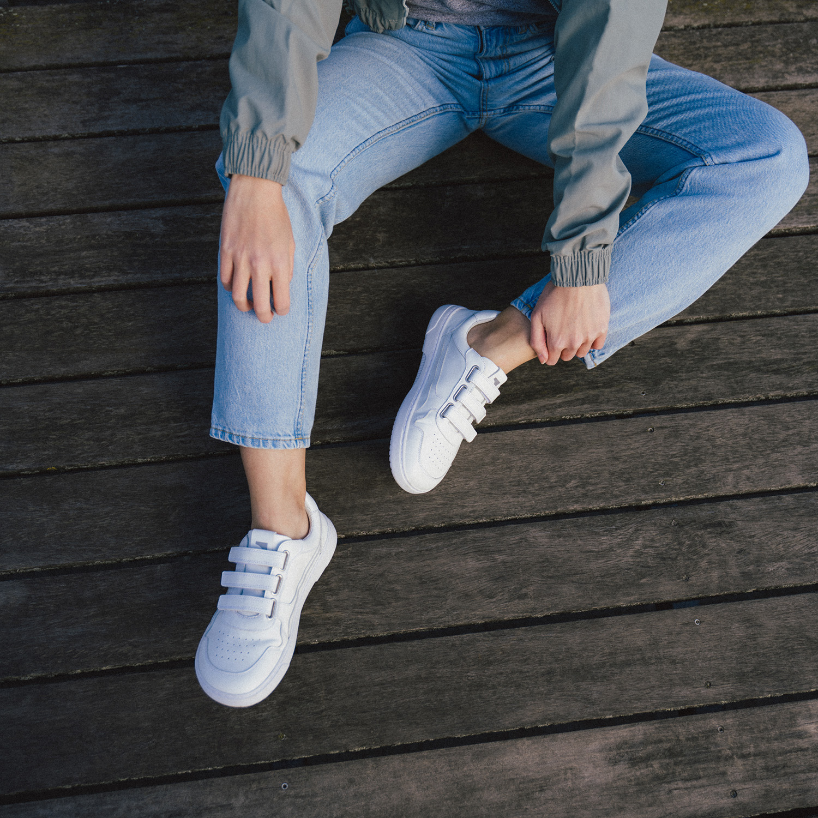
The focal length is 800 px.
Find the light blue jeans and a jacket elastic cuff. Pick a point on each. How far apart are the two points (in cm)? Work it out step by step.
Light blue jeans: at (513, 101), depth ≈ 108.6 cm
Jacket elastic cuff: at (257, 157), depth ≈ 86.4 cm
Gap in the image plane ≈ 33.8 cm
Depth gap = 108.6 − 86.4 = 22.2 cm
Total distance = √(gap in the image plane² + depth gap²) = √(33.8² + 22.2²) = 40.4 cm
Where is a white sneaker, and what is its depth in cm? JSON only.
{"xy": [261, 610], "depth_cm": 98.1}
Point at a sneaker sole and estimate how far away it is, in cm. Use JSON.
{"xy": [291, 641], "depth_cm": 103.0}
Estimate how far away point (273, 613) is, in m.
1.000
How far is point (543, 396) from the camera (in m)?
1.202
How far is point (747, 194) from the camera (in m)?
0.996
